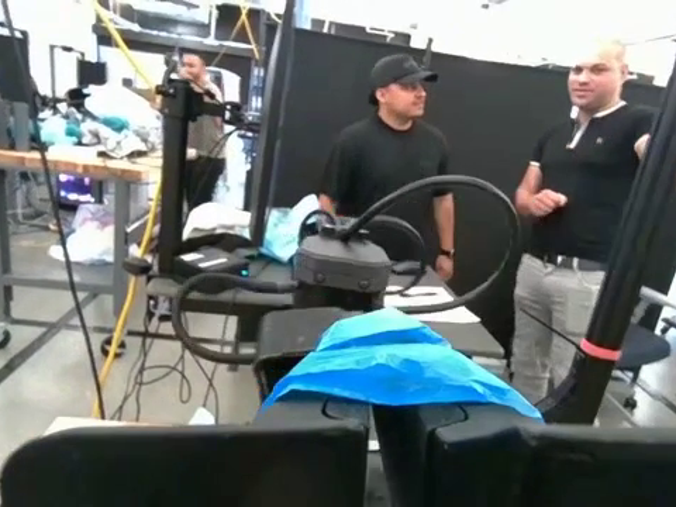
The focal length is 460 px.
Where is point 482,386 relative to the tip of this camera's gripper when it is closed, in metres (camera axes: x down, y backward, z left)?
(0.000, 0.040, -0.013)

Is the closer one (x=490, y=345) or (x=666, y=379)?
(x=490, y=345)

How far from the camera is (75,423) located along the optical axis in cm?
76.1

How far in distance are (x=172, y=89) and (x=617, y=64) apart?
4.423 feet

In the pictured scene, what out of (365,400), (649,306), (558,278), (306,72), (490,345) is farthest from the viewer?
(649,306)

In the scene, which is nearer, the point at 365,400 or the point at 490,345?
the point at 365,400

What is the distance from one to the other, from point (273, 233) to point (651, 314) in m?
2.54

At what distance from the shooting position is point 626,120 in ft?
4.66

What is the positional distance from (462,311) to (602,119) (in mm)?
823

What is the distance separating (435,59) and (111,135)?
1815mm

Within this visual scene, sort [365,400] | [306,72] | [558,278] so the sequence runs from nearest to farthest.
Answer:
[365,400], [558,278], [306,72]

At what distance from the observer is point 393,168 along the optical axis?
66.44 inches

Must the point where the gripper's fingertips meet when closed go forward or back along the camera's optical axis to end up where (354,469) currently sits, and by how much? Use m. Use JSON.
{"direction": "back", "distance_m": 0.073}

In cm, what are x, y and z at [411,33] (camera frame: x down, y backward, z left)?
(-227.6, -472.9, -76.2)

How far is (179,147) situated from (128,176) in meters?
1.49

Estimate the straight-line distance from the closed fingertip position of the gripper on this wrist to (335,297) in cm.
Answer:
18.3

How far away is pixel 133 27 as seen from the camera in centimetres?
545.7

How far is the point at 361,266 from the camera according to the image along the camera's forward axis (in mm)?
286

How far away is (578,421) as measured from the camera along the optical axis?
24.08 inches

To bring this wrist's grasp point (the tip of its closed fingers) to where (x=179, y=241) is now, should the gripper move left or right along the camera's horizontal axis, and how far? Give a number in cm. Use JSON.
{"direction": "left", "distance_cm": 35.9}

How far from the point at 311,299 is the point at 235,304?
68.7cm

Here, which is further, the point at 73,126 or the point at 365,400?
the point at 73,126

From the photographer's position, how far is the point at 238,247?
3.752 feet

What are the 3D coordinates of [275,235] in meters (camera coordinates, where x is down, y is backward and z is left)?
(-0.045, -1.177, 0.162)

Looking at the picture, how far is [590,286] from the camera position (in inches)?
60.45

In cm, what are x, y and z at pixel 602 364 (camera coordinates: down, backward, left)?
(14.3, -58.7, -34.1)

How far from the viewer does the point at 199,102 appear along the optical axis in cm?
94.9
